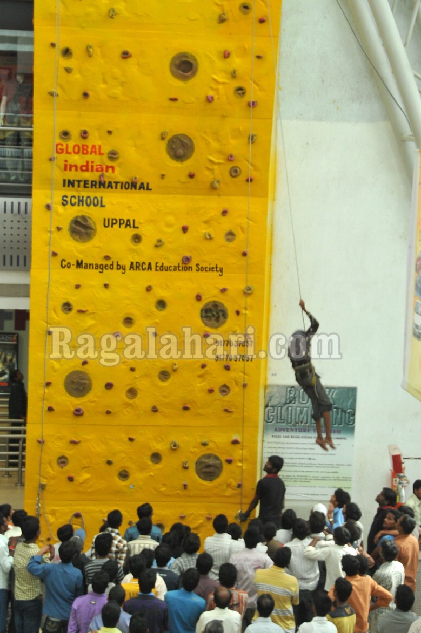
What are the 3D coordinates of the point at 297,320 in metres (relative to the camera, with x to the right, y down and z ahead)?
(1.04, 0.05, 11.76)

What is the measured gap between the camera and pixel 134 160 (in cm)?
1085

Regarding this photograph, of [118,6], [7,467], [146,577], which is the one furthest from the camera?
[7,467]

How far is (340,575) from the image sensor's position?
8.02m

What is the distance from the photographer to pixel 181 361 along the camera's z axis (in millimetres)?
11092

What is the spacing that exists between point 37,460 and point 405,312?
4450 millimetres

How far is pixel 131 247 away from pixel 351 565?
485cm

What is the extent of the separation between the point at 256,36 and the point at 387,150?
2158 mm

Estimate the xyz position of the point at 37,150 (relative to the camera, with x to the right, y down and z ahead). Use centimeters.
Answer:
(-190, -182, 1072)

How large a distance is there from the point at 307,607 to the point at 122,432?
3.70 m

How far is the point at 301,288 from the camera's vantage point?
1174 cm

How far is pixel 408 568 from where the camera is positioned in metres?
8.73

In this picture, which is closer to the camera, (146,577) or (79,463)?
(146,577)

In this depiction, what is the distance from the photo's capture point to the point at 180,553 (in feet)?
27.8

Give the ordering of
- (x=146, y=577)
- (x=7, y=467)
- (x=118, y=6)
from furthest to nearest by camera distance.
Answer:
(x=7, y=467)
(x=118, y=6)
(x=146, y=577)

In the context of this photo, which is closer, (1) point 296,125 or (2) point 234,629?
(2) point 234,629

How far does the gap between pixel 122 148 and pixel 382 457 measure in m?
4.80

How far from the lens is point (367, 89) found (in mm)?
11623

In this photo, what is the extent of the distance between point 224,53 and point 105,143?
1.64 m

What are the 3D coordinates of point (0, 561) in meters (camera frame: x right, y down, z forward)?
(-1.70, 1.98, 7.99)

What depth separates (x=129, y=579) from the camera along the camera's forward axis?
739 cm

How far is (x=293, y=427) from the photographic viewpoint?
11.7 meters
